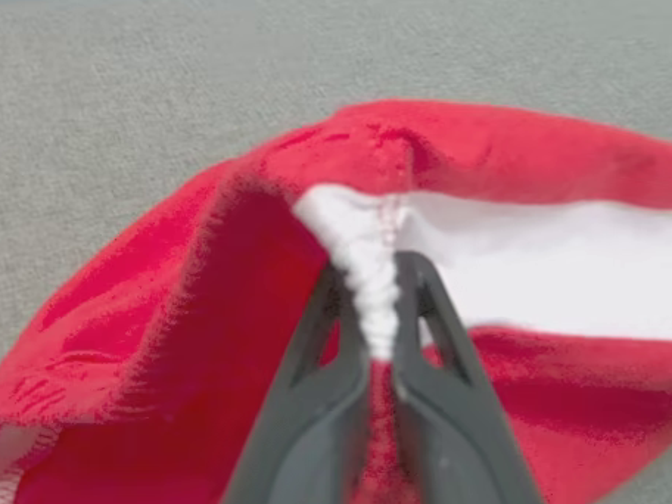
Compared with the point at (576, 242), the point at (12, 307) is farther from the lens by 127 mm.
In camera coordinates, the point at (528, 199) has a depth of 131 mm.
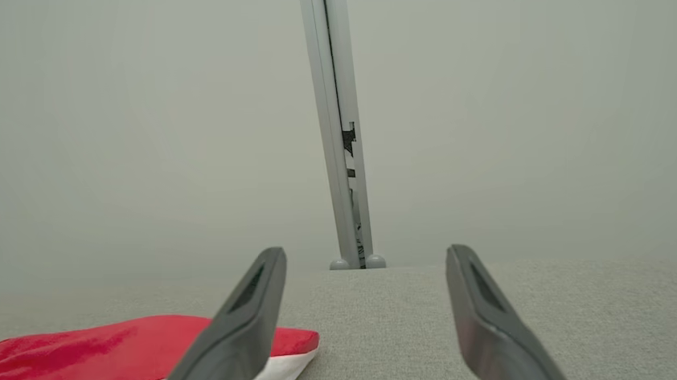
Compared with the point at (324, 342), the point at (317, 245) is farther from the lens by 445 mm.
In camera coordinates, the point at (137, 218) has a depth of 799 mm.
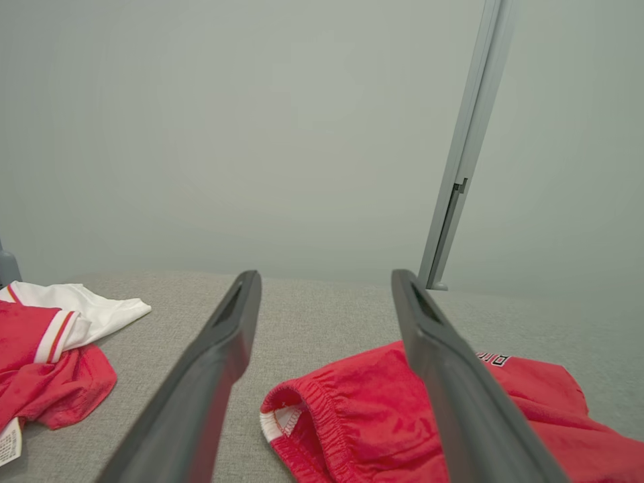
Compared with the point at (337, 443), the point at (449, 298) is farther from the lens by 279 mm.
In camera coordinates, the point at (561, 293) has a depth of 828 mm.
